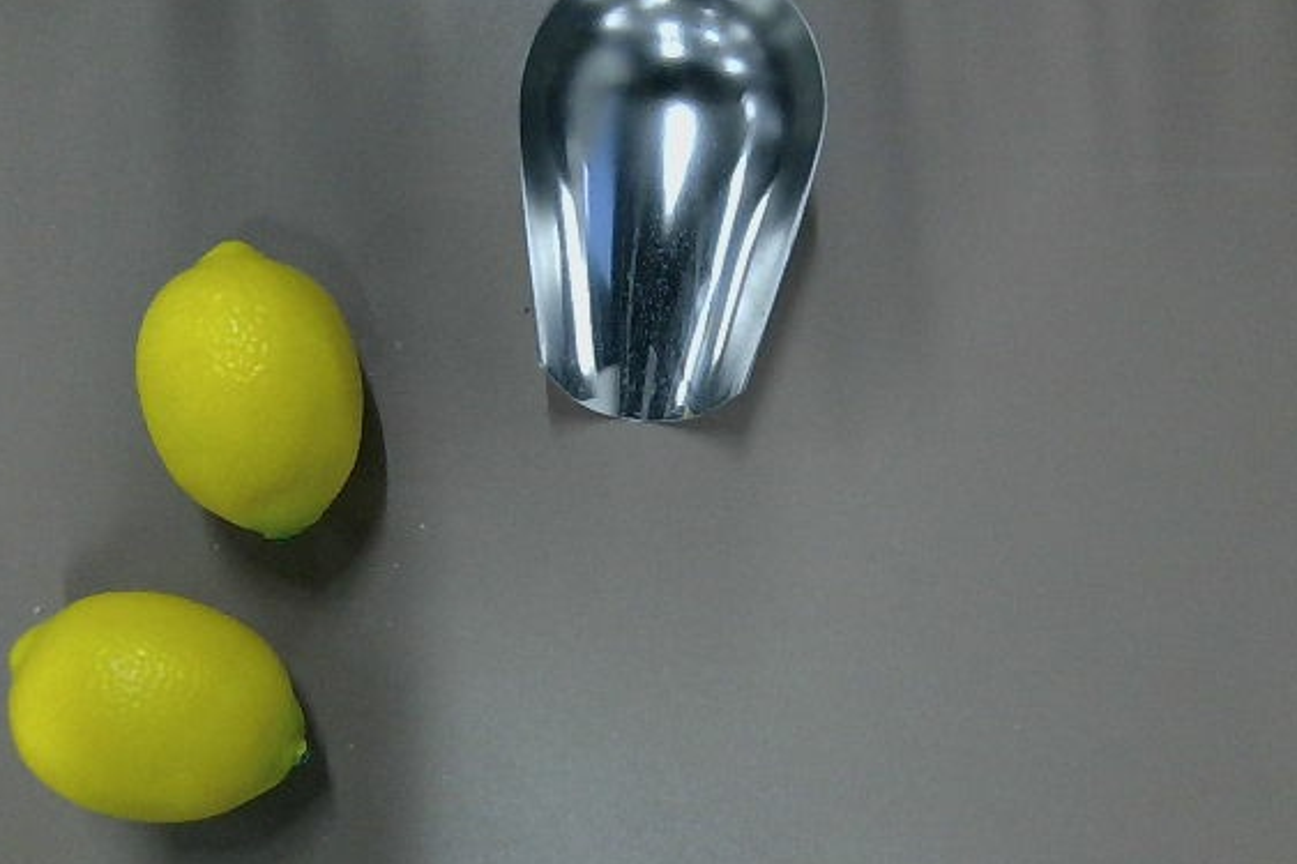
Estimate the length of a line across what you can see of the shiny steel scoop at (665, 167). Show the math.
Real size ≈ 9.4 cm
Endpoints: (524, 167), (814, 167)
Apparent size = 814 - 524 = 290 px
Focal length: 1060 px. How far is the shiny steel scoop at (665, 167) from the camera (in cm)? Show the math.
Depth = focal length × real size / apparent size = 1060 × 9.4 / 290 = 34.4 cm
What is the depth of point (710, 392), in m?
0.364
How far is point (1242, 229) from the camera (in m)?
0.383
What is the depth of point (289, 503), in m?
0.326
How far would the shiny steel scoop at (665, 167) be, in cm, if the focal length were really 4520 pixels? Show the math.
Depth = focal length × real size / apparent size = 4520 × 9.4 / 290 = 146.5 cm
